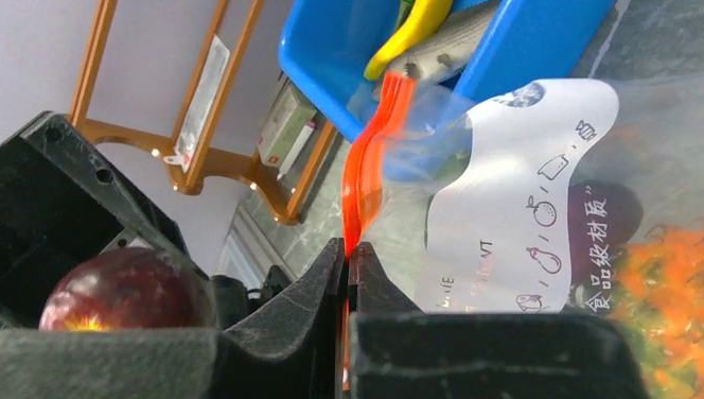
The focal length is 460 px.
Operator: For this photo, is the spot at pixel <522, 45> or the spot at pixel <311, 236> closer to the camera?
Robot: spot at pixel <522, 45>
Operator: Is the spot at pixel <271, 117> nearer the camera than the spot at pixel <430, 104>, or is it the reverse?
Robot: spot at pixel <430, 104>
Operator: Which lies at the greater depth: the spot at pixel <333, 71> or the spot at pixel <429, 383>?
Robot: spot at pixel <333, 71>
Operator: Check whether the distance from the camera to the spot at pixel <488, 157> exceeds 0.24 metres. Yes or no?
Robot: no
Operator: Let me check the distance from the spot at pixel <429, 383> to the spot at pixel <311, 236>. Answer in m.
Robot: 0.616
